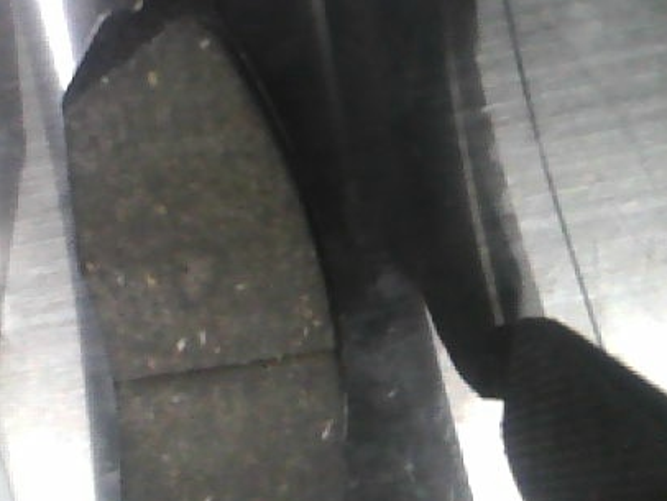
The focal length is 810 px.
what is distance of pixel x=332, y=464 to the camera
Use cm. About 12.9 centimeters from the camera.
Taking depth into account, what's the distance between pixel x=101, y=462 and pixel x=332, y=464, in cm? My estimate is 3.9 centimeters.
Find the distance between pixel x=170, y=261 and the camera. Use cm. 11.7 centimeters from the camera.
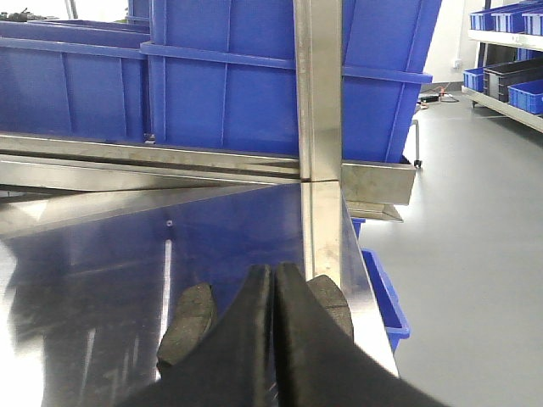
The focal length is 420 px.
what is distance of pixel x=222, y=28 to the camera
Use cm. About 66.4 centimeters from the camera.
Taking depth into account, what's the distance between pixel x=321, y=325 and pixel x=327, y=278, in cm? My estimate is 32.3 centimeters.
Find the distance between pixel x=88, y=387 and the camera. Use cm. 30.2 centimeters from the camera.
